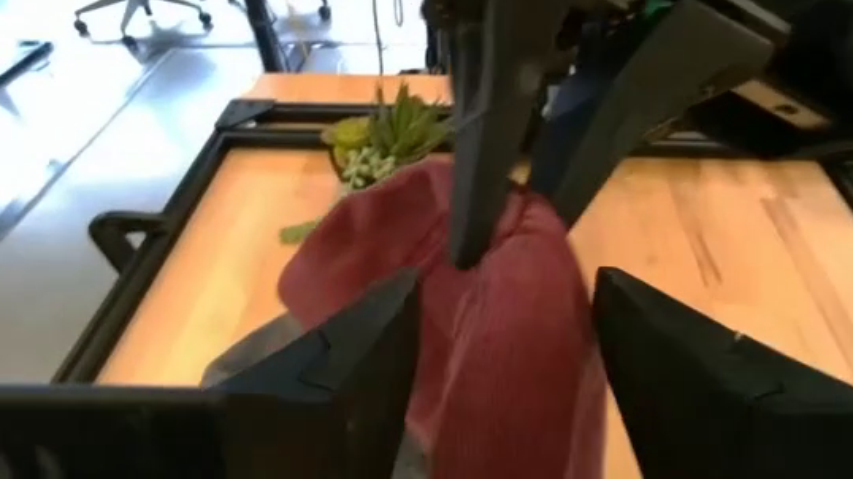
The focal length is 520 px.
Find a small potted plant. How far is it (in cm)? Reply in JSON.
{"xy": [382, 140], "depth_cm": 50.2}
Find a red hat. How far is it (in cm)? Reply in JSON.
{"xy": [506, 416], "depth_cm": 9.6}
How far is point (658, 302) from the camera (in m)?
0.085
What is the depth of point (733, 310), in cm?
45.7
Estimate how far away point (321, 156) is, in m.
0.620
